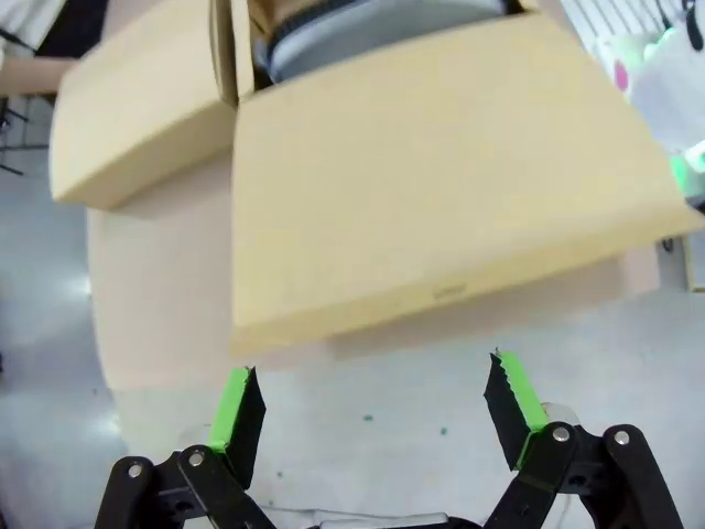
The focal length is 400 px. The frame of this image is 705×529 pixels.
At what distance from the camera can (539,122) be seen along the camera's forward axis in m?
0.177

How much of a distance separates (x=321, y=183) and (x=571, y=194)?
131 millimetres

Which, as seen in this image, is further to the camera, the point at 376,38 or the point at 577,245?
the point at 376,38

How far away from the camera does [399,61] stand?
237mm

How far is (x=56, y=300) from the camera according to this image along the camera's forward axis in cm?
156.8

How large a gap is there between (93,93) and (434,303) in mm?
415

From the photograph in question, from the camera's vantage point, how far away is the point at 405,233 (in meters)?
0.184

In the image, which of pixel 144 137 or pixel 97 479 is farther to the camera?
pixel 97 479

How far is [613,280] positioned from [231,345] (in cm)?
29.4

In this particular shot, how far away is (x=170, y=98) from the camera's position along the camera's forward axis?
0.303 metres

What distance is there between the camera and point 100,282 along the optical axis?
1.403ft

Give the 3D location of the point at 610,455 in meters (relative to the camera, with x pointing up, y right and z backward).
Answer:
(-0.046, 0.065, -0.078)

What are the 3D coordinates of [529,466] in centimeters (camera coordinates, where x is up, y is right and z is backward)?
(-4.6, 4.1, -7.9)

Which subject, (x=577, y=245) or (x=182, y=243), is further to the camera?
(x=182, y=243)

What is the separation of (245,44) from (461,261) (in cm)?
25.8

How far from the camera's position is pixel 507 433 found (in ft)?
0.361

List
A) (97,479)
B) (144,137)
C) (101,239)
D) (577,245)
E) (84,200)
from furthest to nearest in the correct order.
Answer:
(97,479)
(101,239)
(84,200)
(144,137)
(577,245)

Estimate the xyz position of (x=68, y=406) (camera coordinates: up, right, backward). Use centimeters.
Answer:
(-66.2, -138.3, -152.5)

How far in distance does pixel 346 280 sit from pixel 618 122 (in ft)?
0.519

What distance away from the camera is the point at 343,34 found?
0.273 metres

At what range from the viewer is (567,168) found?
0.531ft

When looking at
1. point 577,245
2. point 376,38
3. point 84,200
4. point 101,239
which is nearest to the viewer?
point 577,245

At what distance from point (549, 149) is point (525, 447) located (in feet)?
0.452
